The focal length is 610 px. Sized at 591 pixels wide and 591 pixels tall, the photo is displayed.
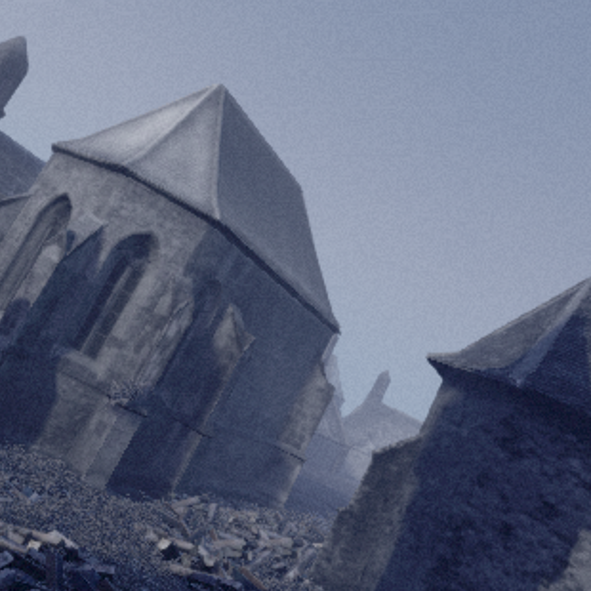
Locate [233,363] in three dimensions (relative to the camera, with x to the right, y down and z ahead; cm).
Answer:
(-182, 197, 1822)

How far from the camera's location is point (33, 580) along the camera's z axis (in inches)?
360

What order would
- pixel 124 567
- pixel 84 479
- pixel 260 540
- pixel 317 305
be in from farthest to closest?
pixel 317 305
pixel 260 540
pixel 84 479
pixel 124 567

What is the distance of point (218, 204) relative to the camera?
17.4m

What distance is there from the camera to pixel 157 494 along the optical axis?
1735 cm

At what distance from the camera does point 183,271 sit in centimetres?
1681

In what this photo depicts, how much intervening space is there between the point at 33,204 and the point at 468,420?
1317 cm

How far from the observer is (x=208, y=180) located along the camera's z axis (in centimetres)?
1765

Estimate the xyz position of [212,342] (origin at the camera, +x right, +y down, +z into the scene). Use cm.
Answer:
(-251, 139, 1872)

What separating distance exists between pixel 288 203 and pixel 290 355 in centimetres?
589

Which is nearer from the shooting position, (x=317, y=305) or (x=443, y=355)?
(x=443, y=355)

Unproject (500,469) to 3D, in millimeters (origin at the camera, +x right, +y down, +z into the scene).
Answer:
(4911, 4141, 14644)

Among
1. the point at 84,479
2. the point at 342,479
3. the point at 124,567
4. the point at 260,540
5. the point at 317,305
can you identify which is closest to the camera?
the point at 124,567

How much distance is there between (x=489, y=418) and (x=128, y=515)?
8.95 m

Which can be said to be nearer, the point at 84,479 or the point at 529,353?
the point at 84,479

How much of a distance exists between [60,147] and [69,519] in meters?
10.2

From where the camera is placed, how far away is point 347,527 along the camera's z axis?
56.8 feet

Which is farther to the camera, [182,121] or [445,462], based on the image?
[182,121]

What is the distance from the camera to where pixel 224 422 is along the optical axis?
20899 mm

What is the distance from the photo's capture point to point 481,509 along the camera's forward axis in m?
14.5

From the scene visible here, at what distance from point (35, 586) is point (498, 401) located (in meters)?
11.2

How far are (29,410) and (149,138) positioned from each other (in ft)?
26.3

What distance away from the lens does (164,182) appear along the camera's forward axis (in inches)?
653
